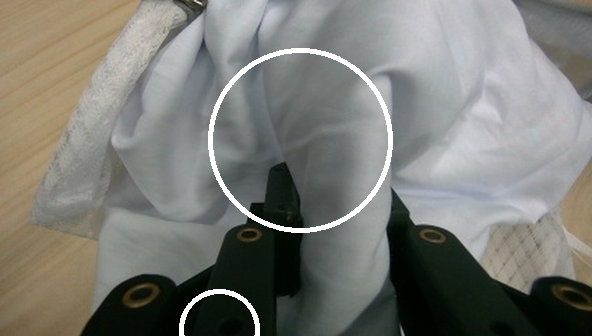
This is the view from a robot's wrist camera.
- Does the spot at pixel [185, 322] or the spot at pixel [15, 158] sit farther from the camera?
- the spot at pixel [15, 158]
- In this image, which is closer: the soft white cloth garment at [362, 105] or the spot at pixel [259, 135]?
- the soft white cloth garment at [362, 105]
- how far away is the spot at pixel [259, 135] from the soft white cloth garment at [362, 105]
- roughly 2.4 inches
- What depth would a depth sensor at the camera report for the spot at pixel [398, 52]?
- roughly 3.0 inches
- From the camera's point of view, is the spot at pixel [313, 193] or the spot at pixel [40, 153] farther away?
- the spot at pixel [40, 153]
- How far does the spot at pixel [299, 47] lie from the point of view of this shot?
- roughly 3.6 inches
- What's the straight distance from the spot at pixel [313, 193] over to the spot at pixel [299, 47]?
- roughly 1.8 inches
